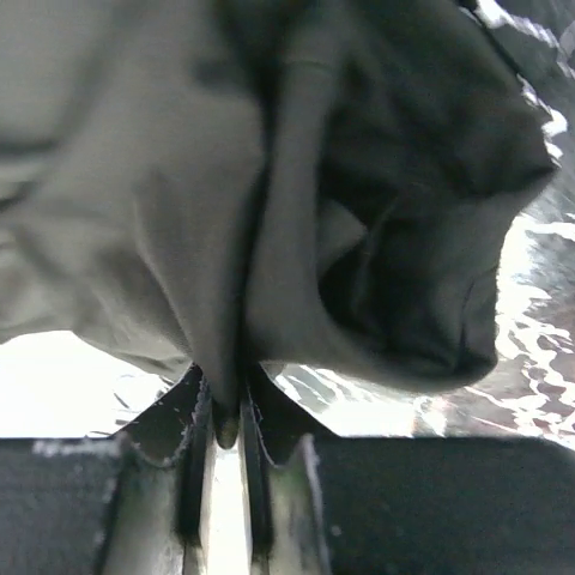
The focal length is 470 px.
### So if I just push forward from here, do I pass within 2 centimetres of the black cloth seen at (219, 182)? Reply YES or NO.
NO.

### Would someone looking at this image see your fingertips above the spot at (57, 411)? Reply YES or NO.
YES.

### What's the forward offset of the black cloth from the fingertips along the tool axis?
Approx. 4.3 centimetres.

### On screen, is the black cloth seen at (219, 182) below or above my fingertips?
Above.

